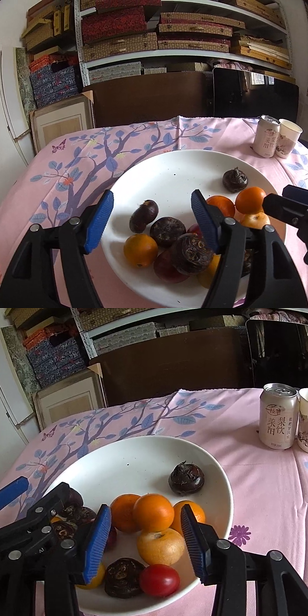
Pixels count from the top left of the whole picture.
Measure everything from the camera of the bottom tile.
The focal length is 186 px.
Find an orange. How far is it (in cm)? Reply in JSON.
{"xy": [153, 513], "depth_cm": 15.2}
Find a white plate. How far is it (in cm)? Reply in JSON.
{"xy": [133, 456], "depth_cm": 30.3}
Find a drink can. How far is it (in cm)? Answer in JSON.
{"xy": [278, 417], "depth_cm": 20.3}
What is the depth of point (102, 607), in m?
0.122
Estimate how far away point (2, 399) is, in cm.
99.9
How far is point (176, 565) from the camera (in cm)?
14.4
